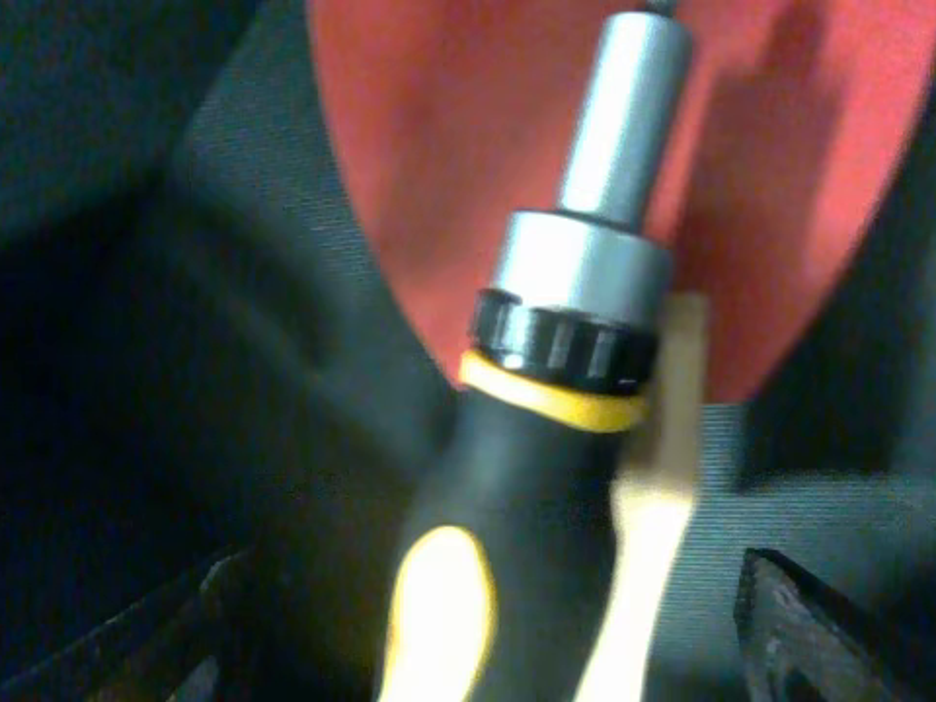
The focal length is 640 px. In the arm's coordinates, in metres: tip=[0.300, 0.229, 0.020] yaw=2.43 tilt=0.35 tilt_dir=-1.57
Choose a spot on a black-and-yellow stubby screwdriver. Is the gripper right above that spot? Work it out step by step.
Black-and-yellow stubby screwdriver: pixel (550, 342)
Spot straight below the gripper: (534, 505)
Offset right in the picture ≈ 0.010 m
Offset up in the picture ≈ 0.039 m
Picture right, in the arm's axes = (cos(yaw), sin(yaw)) = (cos(2.43), sin(2.43)) = (-0.757, 0.653)
Picture up, in the arm's axes = (-sin(yaw), cos(yaw)) = (-0.653, -0.757)
Move = offset right × picture right + offset up × picture up = 0.010 × (-0.757, 0.653) + 0.039 × (-0.653, -0.757) = (-0.033, -0.023) m
New position = tip + move = (0.300, 0.229) + (-0.033, -0.023) = (0.267, 0.206) m
Distance to move = √((-0.033)² + (-0.023)²) = 0.040 m
Lined up (within 0.02 m)? 0.040 ≥ 0.02, so no
